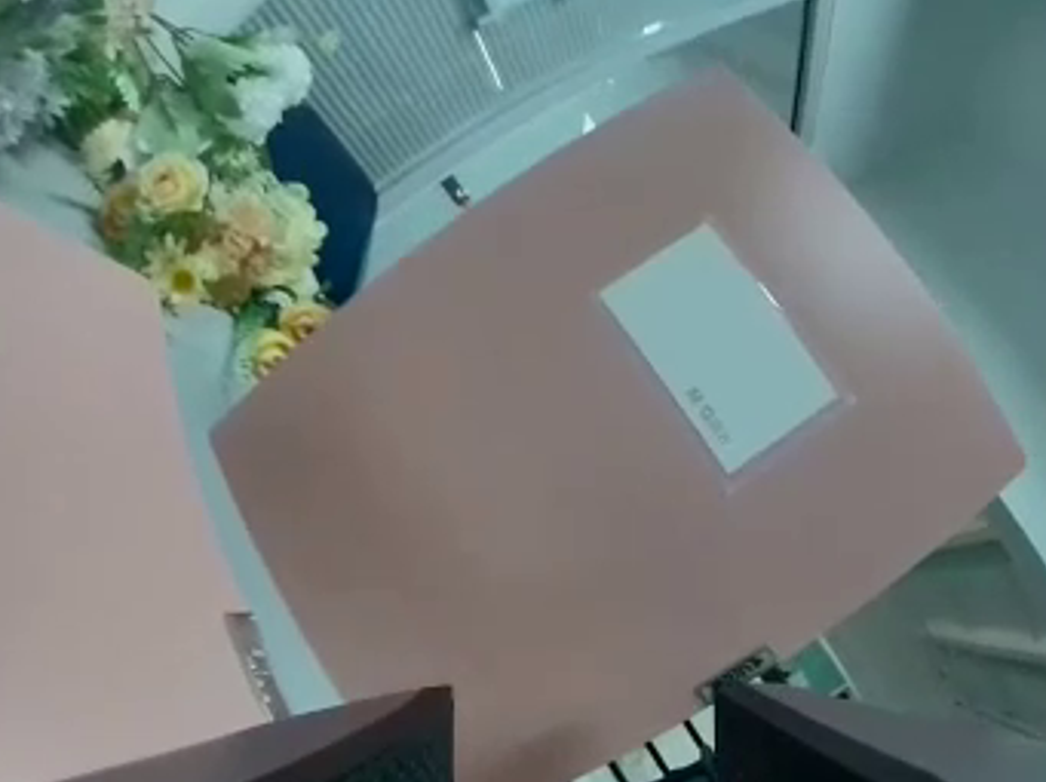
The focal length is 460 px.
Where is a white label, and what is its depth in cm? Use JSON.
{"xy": [694, 308], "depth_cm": 17.8}
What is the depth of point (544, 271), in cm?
18.5
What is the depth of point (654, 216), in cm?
18.1
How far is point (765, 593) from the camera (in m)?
0.17
